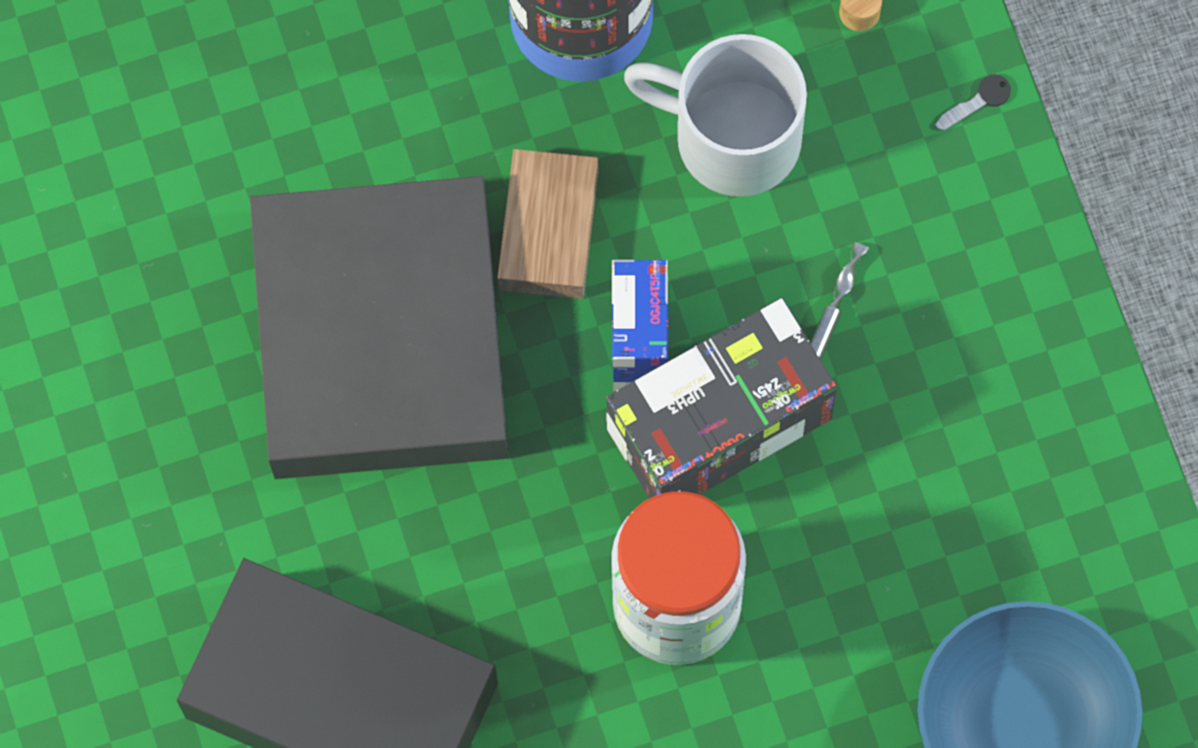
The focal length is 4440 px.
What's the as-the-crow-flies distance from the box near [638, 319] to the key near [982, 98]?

About 0.9 ft.

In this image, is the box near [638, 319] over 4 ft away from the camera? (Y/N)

Y.

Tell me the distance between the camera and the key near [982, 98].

About 8.9 ft.

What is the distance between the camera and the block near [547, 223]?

About 8.8 ft.

